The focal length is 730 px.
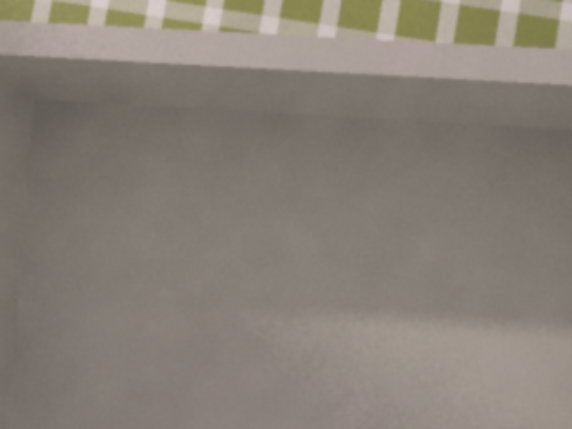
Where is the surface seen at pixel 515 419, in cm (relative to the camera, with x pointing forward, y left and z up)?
(19.4, -6.1, -5.4)

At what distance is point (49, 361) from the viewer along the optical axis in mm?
197

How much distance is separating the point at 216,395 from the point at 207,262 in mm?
36

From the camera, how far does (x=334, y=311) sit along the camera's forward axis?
0.197 m

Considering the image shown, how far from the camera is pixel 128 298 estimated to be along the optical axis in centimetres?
19.8

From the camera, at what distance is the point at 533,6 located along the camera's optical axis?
0.203 meters

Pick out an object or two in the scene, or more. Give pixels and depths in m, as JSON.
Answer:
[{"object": "bin", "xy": [361, 286], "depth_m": 0.197}]

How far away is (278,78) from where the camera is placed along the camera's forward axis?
0.158m

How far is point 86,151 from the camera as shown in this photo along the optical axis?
20.0 centimetres

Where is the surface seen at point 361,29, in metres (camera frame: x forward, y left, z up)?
(0.203, -0.021, 0.051)

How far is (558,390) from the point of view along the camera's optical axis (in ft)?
0.638

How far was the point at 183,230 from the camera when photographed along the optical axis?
19.8 cm
